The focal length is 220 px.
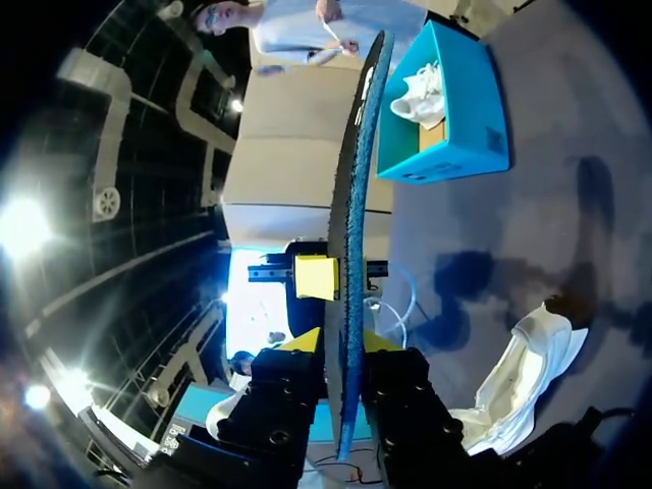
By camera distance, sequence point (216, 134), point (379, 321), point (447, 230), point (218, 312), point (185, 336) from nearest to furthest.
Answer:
point (447, 230)
point (379, 321)
point (185, 336)
point (216, 134)
point (218, 312)

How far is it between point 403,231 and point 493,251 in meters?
0.427

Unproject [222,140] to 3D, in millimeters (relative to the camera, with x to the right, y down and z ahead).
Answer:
(-2763, -2591, 3984)

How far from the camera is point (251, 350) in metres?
1.665

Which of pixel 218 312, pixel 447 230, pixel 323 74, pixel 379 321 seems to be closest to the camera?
pixel 447 230

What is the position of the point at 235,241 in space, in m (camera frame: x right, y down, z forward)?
(-0.996, -0.083, 1.870)

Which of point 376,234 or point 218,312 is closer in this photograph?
point 376,234

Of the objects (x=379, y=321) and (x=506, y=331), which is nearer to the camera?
(x=506, y=331)

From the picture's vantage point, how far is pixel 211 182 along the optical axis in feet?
12.979

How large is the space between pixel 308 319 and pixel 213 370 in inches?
215.94

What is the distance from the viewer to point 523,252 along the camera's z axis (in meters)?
0.243

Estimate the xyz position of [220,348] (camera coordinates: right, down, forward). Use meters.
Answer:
(-2.969, 2.433, 4.302)

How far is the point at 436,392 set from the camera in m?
0.415

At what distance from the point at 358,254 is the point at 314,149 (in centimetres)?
192.2

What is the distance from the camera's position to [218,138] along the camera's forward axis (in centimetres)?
381.3

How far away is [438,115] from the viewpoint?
1.358 ft

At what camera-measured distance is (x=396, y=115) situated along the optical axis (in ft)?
1.850

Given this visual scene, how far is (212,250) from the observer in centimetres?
426.5

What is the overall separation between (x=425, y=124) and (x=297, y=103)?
5.517ft

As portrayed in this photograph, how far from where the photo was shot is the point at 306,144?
1.749 metres

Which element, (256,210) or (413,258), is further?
(256,210)

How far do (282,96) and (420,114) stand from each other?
1808 millimetres

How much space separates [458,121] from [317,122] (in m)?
1.833
